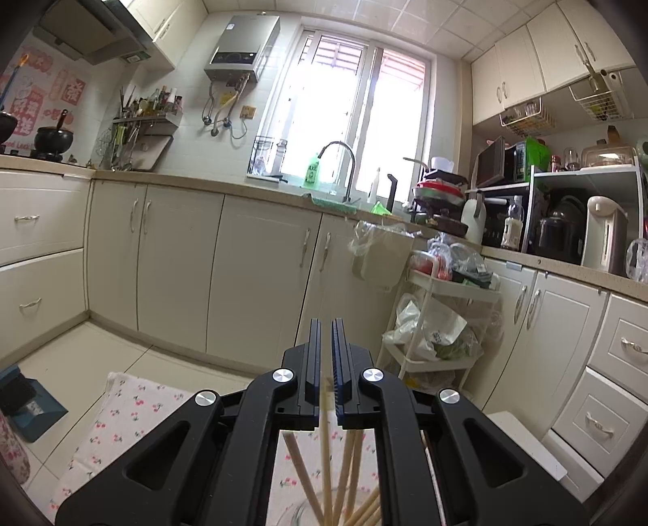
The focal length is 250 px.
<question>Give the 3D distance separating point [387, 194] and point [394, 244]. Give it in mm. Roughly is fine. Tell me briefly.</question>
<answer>Roughly 811 mm.</answer>
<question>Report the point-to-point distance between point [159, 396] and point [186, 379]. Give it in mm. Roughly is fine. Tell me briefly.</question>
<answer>approx 724 mm</answer>
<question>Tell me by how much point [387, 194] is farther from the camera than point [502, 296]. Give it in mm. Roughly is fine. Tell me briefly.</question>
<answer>Roughly 697 mm.</answer>
